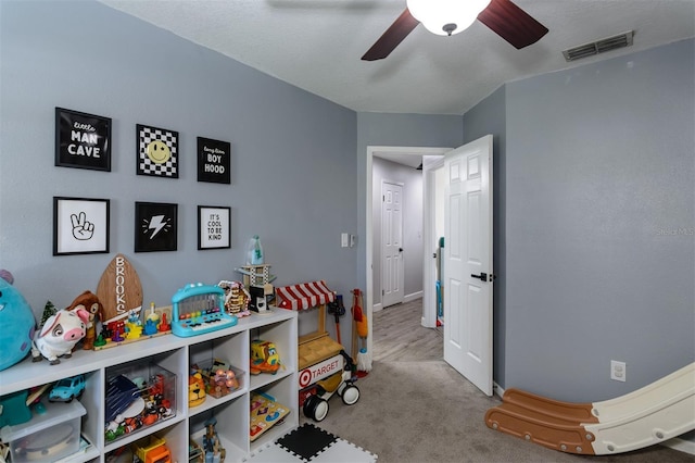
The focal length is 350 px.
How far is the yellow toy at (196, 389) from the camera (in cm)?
184.6
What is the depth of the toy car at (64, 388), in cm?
146.5
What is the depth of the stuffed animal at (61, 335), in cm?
139.6
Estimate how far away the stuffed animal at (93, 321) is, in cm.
159.5
